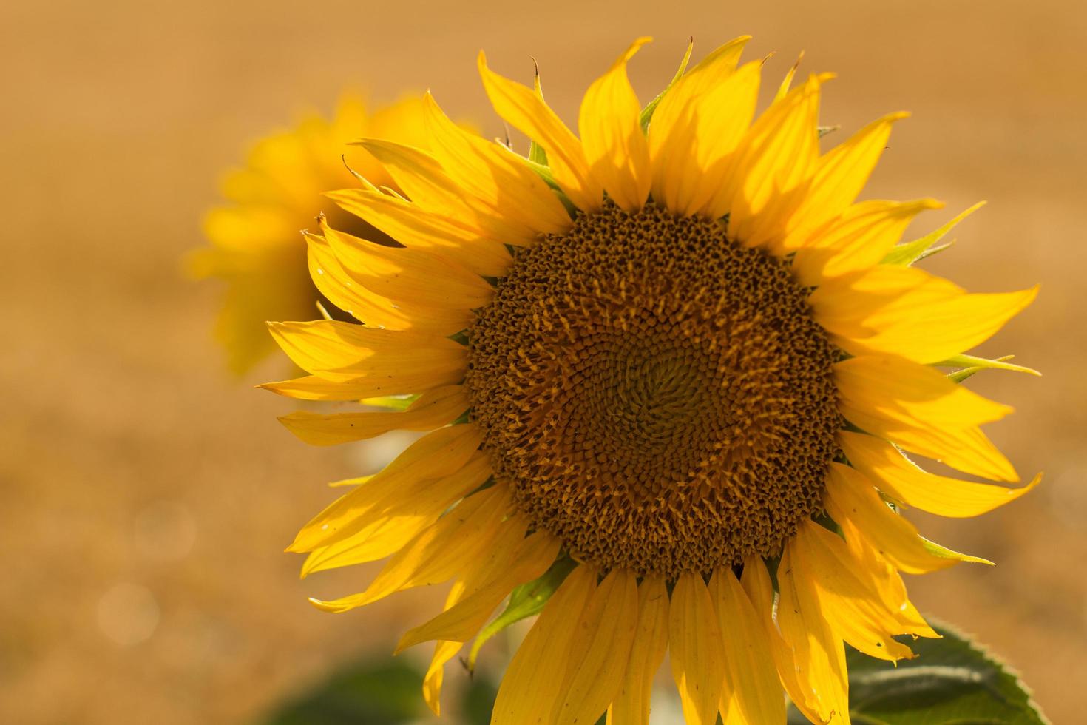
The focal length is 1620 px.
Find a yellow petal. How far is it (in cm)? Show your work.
Pixel: (436, 549)
Opposite edges: (323, 609), (508, 501)
Apparent size = sqrt((508 - 323)**2 + (609 - 501)**2) = 214 px
Actual size ~ 7.3 cm
Distance from the camera = focal length * actual size / apparent size = 1620 * 7.3 / 214 = 55.3 cm
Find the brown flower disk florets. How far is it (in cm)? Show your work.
Pixel: (657, 393)
Opposite edges: (513, 265), (800, 520)
Apparent size = sqrt((800 - 513)**2 + (520 - 265)**2) = 384 px
Actual size ~ 12.7 cm
Distance from the camera = focal length * actual size / apparent size = 1620 * 12.7 / 384 = 53.6 cm
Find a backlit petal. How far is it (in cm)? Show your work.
Pixel: (922, 481)
Opposite edges: (841, 446), (1008, 502)
Apparent size = sqrt((1008 - 841)**2 + (502 - 446)**2) = 176 px
Actual size ~ 5.4 cm
Distance from the camera = focal length * actual size / apparent size = 1620 * 5.4 / 176 = 49.7 cm
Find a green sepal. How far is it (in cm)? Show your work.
Pixel: (524, 604)
Opposite edges: (469, 655), (573, 560)
Apparent size = sqrt((573 - 469)**2 + (655 - 560)**2) = 141 px
Actual size ~ 4.8 cm
Distance from the camera = focal length * actual size / apparent size = 1620 * 4.8 / 141 = 55.1 cm
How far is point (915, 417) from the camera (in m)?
0.486
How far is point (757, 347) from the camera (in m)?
0.523
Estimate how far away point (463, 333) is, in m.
0.560
